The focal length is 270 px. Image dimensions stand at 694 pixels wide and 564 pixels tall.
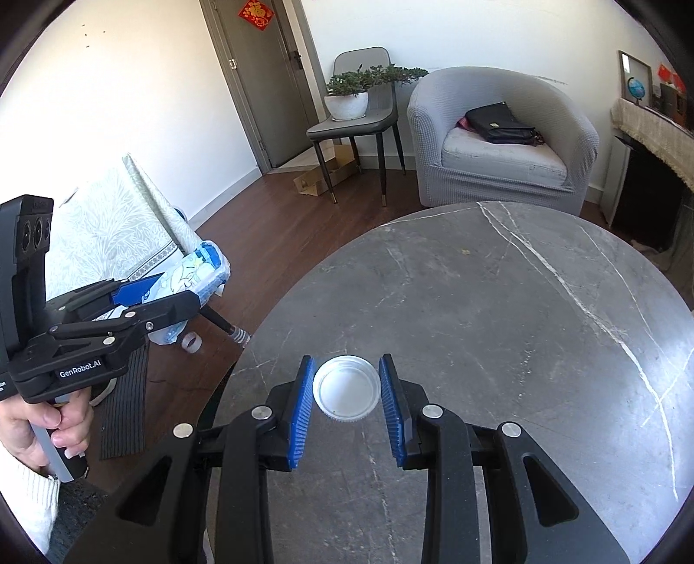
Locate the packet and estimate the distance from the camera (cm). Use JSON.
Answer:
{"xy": [204, 269], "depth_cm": 15.9}

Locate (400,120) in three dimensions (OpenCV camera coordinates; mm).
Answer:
(312, -1000, 1296)

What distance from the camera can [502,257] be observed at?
0.209 m

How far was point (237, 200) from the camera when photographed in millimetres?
1893

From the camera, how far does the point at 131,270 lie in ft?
1.457

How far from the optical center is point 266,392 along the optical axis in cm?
17.4

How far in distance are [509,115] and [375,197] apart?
84.5 cm

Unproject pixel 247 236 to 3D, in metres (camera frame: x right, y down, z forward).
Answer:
(-0.567, -0.318, 1.421)

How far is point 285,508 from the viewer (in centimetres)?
11.6

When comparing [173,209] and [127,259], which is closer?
[127,259]

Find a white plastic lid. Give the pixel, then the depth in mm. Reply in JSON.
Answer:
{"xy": [347, 393], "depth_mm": 118}

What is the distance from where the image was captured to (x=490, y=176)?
77.7cm

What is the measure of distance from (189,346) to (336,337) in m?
0.958

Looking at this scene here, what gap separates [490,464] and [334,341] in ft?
0.480

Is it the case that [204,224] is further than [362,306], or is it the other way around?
[204,224]

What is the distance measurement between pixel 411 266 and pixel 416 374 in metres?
0.100

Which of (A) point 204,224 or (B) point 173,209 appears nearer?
(B) point 173,209

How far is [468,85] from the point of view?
0.872m

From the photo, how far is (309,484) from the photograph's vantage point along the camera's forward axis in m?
0.125
